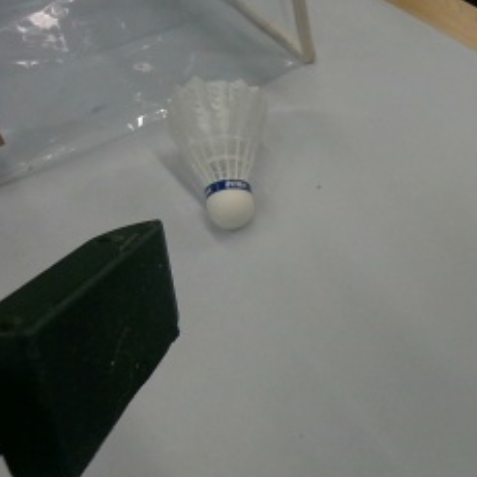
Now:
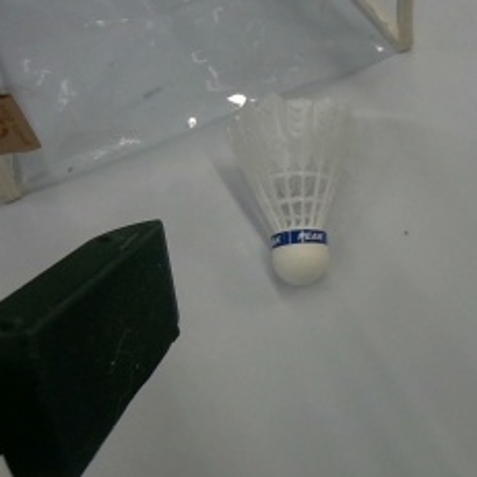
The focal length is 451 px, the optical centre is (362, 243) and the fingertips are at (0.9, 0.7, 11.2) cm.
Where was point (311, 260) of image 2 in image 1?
[237, 204]
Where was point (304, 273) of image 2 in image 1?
[233, 215]
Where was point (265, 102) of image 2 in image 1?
[189, 83]
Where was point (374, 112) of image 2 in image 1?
[287, 106]
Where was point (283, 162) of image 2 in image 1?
[208, 128]
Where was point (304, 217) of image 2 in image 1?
[229, 171]
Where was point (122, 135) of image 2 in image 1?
[75, 138]
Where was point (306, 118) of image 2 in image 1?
[223, 94]
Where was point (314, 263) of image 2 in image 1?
[241, 207]
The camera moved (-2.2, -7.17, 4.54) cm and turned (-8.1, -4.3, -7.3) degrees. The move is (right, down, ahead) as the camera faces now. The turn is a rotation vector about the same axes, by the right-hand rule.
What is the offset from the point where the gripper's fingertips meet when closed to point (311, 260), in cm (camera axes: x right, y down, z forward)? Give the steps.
In image 1: (237, 204)
Lens distortion: small
Corrected for the turn = (237, 204) rotated by (8.1, 4.3, 7.3) degrees = (280, 126)
Parallax in y = 126 - 260 = -134 px
Pixels from centre = 126 - 243 = -117 px
Depth = (focal length · move down - pixels from centre · move ahead) / parallax = (451 · (-7.17) - (-117) · 4.54) / (-134) = (-3233.67 - (-531.18)) / (-134) = -2702.49 / (-134) = 20.2 cm
Right of the camera = (x - centre x) · depth / focal length = (311 - 362) · 20.2 / 451 = -2.3 cm
Down from the camera = (y - centre y) · depth / focal length = (260 - 243) · 20.2 / 451 = 0.8 cm
Offset = (right, down, depth) - fingertips = (-2.3, 0.8, 20.2) - (0.9, 0.7, 11.2) = (-3.2, 0.1, 9.0) cm
If I closed now, would that point be between the fingertips? no
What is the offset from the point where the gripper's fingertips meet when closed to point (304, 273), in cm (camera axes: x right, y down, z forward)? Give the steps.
In image 1: (233, 215)
Lens distortion: small
Corrected for the turn = (233, 215) rotated by (8.1, 4.3, 7.3) degrees = (275, 137)
Parallax in y = 137 - 273 = -136 px
Pixels from centre = 137 - 243 = -106 px
Depth = (focal length · move down - pixels from centre · move ahead) / parallax = (451 · (-7.17) - (-106) · 4.54) / (-136) = (-3233.67 - (-481.24)) / (-136) = -2752.43 / (-136) = 20.2 cm
Right of the camera = (x - centre x) · depth / focal length = (304 - 362) · 20.2 / 451 = -2.6 cm
Down from the camera = (y - centre y) · depth / focal length = (273 - 243) · 20.2 / 451 = 1.3 cm
Offset = (right, down, depth) - fingertips = (-2.6, 1.3, 20.2) - (0.9, 0.7, 11.2) = (-3.5, 0.6, 9.0) cm
If I closed now, would that point be between the fingertips? no
